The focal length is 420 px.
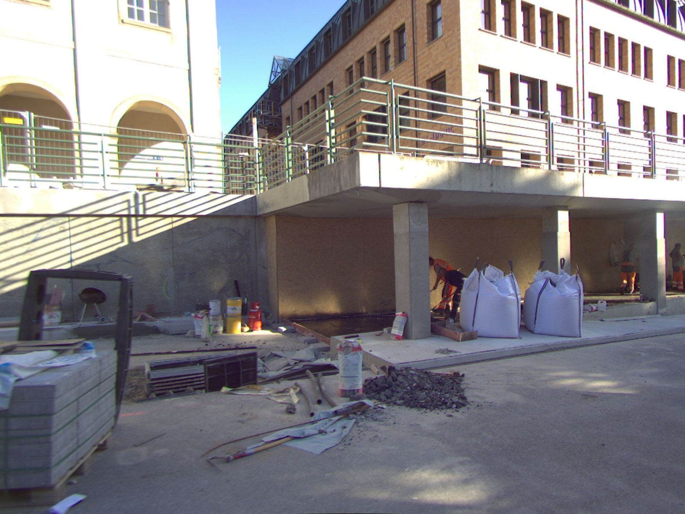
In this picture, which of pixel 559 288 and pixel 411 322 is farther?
pixel 559 288

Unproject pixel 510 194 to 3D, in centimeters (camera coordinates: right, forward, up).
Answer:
(334, 829, 120)

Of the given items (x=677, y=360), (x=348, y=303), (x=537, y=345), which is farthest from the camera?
(x=348, y=303)

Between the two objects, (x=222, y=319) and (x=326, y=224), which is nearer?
(x=222, y=319)

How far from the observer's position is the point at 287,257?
417 inches

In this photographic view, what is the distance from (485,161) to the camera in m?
7.64

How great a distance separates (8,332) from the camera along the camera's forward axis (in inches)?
310

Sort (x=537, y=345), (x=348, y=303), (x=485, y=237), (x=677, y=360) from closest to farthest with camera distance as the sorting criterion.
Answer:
1. (x=677, y=360)
2. (x=537, y=345)
3. (x=348, y=303)
4. (x=485, y=237)

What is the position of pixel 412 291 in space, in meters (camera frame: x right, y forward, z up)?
(1.22, 7.33, -0.59)

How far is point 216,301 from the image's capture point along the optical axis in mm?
9173

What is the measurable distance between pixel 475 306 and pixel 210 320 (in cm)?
546

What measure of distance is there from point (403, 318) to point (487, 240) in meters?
7.76

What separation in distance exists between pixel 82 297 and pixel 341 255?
5945mm

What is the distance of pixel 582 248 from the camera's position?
16264 mm

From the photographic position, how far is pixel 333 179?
22.8ft

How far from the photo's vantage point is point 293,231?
10.7m

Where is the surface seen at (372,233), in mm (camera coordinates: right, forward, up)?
(838, 11772, 624)

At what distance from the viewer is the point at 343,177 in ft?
21.9

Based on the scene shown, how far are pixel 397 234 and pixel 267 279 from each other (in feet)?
15.0

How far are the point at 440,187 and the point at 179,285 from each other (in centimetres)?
640

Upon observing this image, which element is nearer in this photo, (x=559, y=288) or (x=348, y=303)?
(x=559, y=288)

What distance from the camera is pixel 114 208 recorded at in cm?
926

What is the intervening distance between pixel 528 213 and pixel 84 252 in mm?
13159
